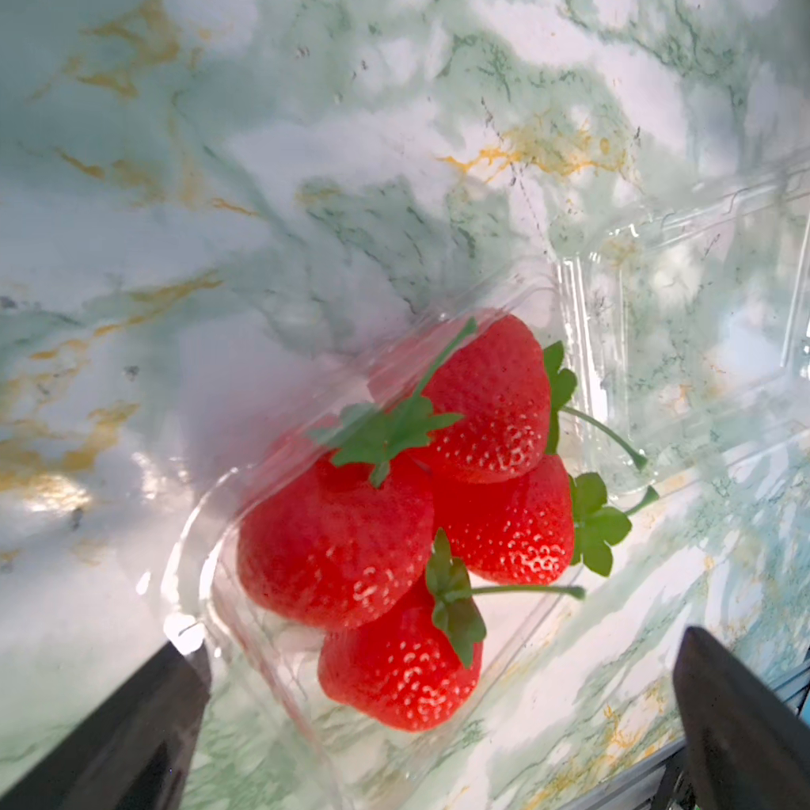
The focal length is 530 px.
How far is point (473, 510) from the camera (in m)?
0.135
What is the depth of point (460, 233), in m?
0.143
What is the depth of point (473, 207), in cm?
14.4
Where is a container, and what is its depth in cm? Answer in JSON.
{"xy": [709, 382], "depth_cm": 26.1}
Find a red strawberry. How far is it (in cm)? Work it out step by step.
Position in the image: (488, 385)
Endpoints: (426, 384), (549, 414)
Size in pixels = sqrt((549 - 426)^2 + (414 - 384)^2) = 127 px
Physical size: about 3.2 cm
Distance = focal length * physical size / size in pixels = 530 * 3.2 / 127 = 13.4 cm
